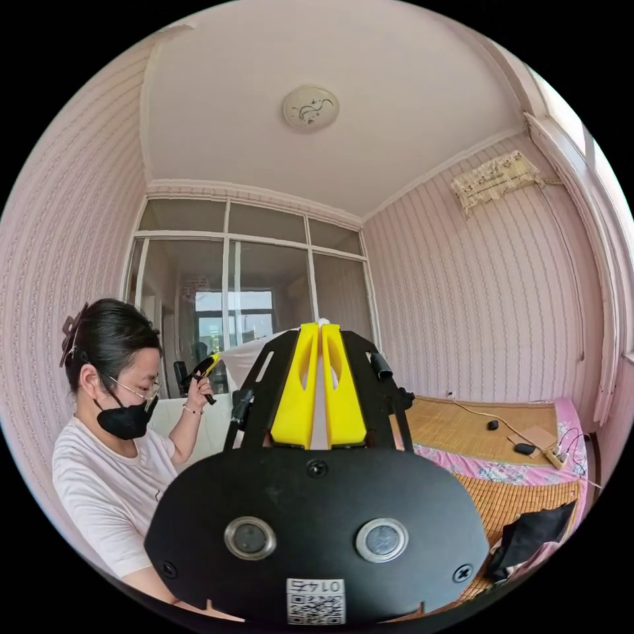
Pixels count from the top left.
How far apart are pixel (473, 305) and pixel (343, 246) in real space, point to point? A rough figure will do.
Approx. 179 centimeters
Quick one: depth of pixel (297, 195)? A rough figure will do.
Approx. 203 centimeters
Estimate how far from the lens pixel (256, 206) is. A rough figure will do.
Approx. 191 centimeters
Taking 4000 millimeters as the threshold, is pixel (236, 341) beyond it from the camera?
No
